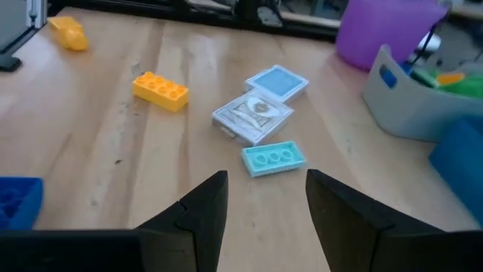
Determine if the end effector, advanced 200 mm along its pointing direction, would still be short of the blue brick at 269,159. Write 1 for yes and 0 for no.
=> 0
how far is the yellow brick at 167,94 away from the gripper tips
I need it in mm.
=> Something like 223 mm.
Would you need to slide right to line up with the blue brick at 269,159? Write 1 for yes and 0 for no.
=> 1
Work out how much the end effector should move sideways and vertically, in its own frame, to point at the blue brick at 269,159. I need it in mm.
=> Shift 16 mm to the right and 57 mm down.
